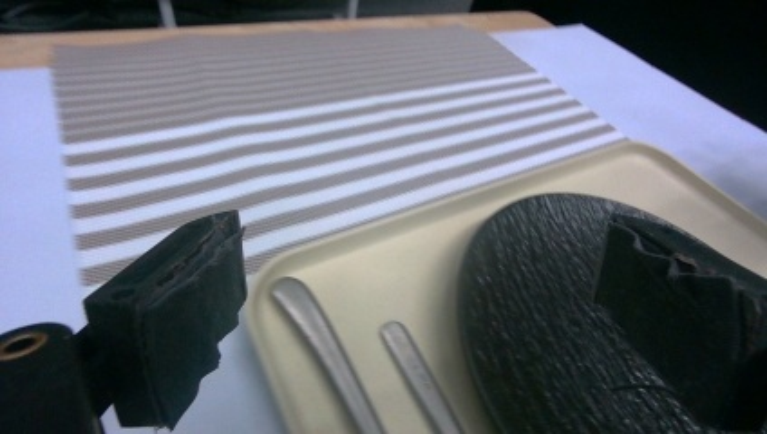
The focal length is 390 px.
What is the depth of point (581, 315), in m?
0.21
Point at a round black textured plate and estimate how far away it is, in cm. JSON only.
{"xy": [565, 380], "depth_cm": 18.4}
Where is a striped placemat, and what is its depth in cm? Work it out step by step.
Location: (312, 131)
Opposite edges: (66, 168), (594, 115)
Span in pixels = sqrt((594 - 66)^2 + (168 - 115)^2) = 531 px
Real span: about 44.5 cm
Depth = focal length * real span / span in pixels = 390 * 44.5 / 531 = 32.7 cm
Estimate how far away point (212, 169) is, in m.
0.25
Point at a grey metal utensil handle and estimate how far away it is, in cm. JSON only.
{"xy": [292, 293], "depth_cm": 19.6}
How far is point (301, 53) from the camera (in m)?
0.38
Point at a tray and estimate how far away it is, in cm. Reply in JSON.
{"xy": [377, 272], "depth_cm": 22.0}
